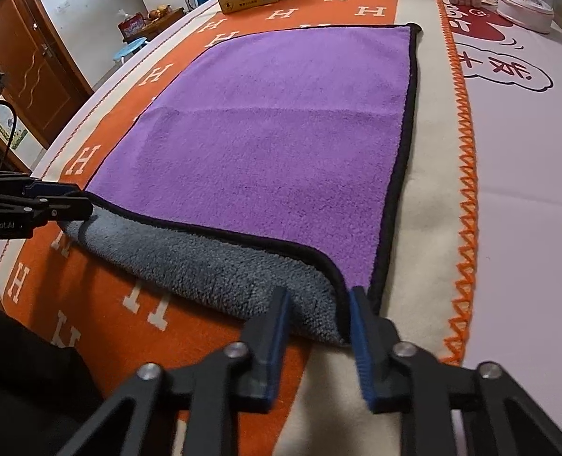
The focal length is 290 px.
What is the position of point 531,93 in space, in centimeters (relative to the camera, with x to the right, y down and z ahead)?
(23.8, -13.1, 17.8)

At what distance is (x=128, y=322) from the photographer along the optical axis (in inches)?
6.61

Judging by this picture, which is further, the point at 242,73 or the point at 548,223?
the point at 242,73

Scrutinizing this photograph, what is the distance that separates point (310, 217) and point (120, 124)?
0.30m

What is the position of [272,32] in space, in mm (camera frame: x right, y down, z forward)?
(-20, -263, 328)

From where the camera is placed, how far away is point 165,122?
0.27 meters

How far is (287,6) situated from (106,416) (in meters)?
0.57

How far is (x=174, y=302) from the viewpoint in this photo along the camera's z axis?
16.7cm

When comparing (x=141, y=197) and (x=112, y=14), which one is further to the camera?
(x=112, y=14)

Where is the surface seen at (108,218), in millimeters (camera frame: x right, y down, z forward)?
(-139, -6, 201)

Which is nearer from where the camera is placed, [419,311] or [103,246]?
[419,311]

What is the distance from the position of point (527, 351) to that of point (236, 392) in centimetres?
13.9

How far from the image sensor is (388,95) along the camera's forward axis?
20.4 centimetres

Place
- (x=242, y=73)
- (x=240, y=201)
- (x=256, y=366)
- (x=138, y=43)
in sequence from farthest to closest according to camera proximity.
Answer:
1. (x=138, y=43)
2. (x=242, y=73)
3. (x=240, y=201)
4. (x=256, y=366)

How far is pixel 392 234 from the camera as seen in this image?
148 millimetres

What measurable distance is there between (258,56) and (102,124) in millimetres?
243

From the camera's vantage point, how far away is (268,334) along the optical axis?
90 mm

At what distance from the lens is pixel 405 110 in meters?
0.19

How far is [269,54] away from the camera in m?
0.29

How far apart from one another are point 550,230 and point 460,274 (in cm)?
7.6

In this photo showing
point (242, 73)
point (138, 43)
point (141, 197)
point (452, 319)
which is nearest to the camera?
point (452, 319)

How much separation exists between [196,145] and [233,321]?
0.15 meters

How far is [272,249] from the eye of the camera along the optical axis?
152 millimetres
